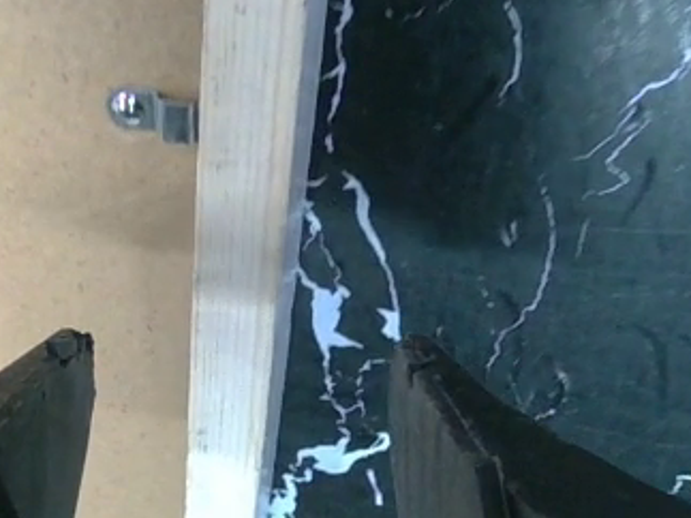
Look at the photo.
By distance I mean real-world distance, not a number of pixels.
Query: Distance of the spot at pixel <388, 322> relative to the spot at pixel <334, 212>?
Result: 2.6cm.
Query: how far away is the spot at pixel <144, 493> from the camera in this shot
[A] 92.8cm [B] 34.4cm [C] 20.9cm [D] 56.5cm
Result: C
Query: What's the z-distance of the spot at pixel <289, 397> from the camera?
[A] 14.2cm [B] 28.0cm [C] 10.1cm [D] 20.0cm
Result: D
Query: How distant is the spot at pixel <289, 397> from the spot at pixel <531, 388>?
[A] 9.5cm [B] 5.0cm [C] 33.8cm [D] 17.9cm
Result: B
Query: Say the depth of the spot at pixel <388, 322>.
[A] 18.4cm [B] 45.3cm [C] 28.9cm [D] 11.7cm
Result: A
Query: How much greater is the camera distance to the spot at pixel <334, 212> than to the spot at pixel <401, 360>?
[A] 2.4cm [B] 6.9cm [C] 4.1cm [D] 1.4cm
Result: C
